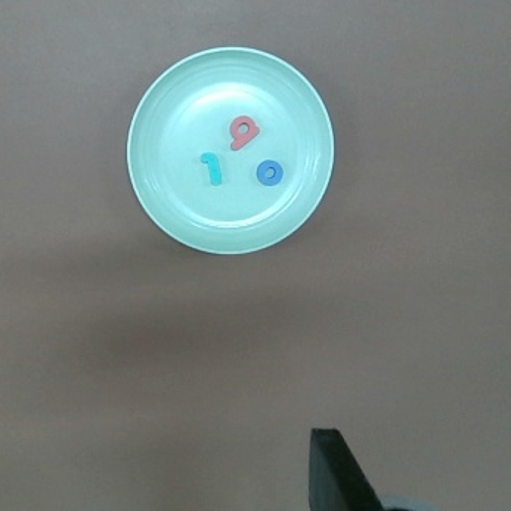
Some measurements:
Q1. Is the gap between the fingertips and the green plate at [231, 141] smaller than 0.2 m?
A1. No.

